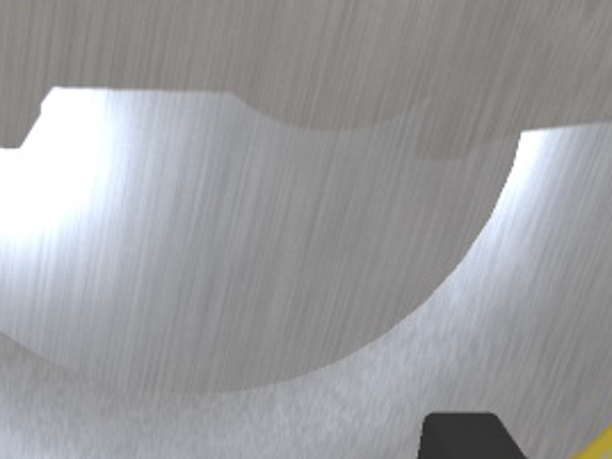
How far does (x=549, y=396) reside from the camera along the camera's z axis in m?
0.234

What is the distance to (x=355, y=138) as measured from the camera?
211mm

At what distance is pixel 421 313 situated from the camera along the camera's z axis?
0.230m

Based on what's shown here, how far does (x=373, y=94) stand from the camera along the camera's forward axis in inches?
8.18

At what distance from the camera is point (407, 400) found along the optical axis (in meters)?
0.233

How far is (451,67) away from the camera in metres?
0.208

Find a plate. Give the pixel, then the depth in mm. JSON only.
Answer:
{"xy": [204, 99], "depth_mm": 201}

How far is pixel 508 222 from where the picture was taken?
223 mm

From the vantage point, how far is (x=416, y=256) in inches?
8.83
